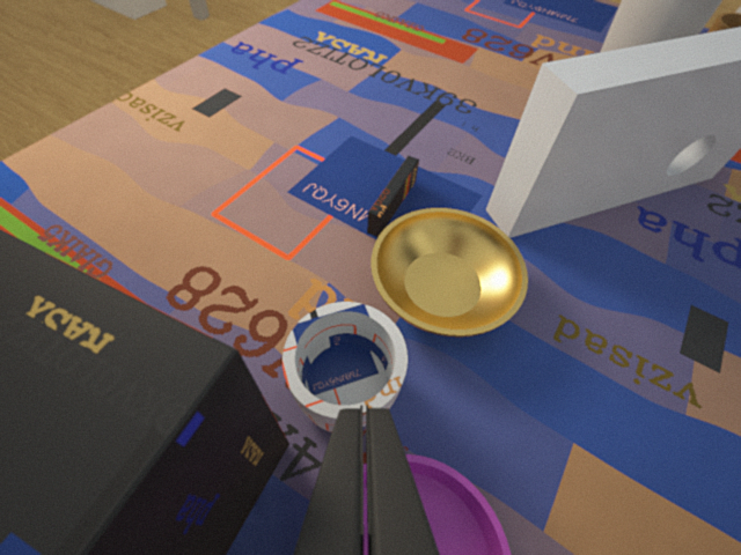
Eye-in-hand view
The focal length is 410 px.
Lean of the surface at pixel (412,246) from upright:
55 deg
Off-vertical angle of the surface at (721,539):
90 deg
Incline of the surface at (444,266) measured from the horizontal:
0 deg
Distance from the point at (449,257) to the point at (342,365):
9.0 centimetres
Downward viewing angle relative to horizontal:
55 deg
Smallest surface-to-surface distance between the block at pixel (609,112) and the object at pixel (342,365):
10.9 centimetres
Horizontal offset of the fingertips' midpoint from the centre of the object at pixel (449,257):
9.7 centimetres
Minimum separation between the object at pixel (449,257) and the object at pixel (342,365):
1.2 centimetres
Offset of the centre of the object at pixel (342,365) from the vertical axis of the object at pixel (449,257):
7.7 centimetres
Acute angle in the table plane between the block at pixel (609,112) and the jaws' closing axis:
20 deg
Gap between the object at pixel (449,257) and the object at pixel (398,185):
0.9 centimetres
